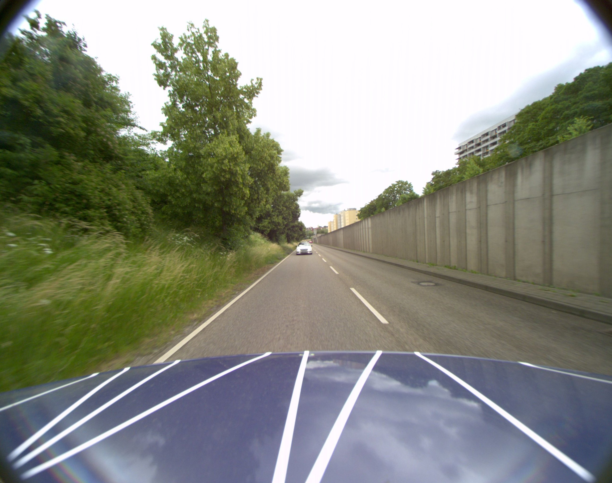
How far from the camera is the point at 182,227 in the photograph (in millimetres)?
12172

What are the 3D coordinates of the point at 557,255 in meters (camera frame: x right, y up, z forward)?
(5.83, -0.27, 5.02)

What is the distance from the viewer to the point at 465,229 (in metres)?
7.81

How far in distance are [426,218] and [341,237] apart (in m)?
25.5

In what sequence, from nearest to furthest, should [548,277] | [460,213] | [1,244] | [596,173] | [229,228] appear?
[1,244] < [596,173] < [548,277] < [460,213] < [229,228]

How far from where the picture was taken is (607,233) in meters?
4.14

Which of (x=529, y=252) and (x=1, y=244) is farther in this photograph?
(x=529, y=252)

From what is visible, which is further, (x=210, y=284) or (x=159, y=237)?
(x=159, y=237)

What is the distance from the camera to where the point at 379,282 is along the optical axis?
8.12 meters

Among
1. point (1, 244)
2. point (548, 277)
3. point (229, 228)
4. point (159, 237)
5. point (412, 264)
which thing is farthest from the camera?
point (229, 228)

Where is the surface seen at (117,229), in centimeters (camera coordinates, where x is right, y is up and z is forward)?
(-555, 43, 628)

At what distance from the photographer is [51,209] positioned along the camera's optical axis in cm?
555

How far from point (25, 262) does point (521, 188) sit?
10736 mm

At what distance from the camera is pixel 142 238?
721cm

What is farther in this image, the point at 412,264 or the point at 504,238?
the point at 412,264

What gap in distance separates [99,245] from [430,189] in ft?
168

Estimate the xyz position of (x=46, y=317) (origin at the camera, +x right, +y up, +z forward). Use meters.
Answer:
(-3.37, -0.95, 2.78)

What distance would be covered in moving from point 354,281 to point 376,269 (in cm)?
333

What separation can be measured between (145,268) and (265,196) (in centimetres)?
846

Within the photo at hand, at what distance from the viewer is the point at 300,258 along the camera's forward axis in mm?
20622

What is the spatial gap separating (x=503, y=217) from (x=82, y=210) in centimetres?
1186

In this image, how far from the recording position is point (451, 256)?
8.62 metres

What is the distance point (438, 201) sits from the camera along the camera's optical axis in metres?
9.30
